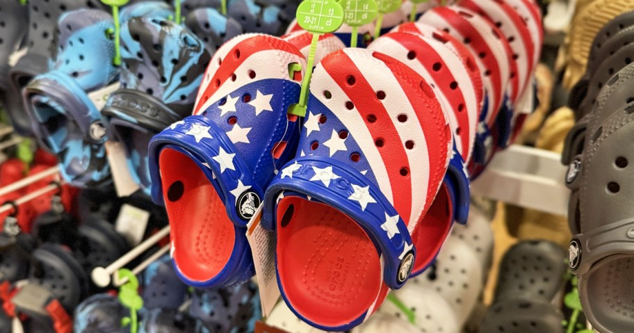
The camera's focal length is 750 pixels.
Between pixel <256, 171> and pixel <480, 242>, what's closest to the camera?
pixel <256, 171>
camera to the paper hang tag near <263, 261> distance pls
approx. 50 cm
How far is pixel <130, 43> from me, looking through this camera?
approx. 57 cm
Compute the depth of pixel <312, 262> in camera coordinates.
approx. 51 cm
